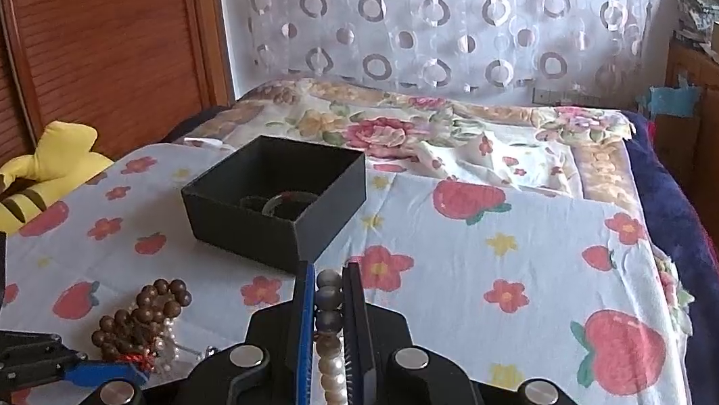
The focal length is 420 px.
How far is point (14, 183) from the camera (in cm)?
71.3
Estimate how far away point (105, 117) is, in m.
1.06
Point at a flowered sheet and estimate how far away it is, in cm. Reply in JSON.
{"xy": [519, 285], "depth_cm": 30.2}
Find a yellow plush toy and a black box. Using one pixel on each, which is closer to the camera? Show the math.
Yellow plush toy: at (65, 160), depth ≈ 72.6 cm
Black box: at (264, 169), depth ≈ 46.0 cm
Comparison: 46.0 < 72.6
Closer to the camera: black box
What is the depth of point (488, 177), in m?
0.95
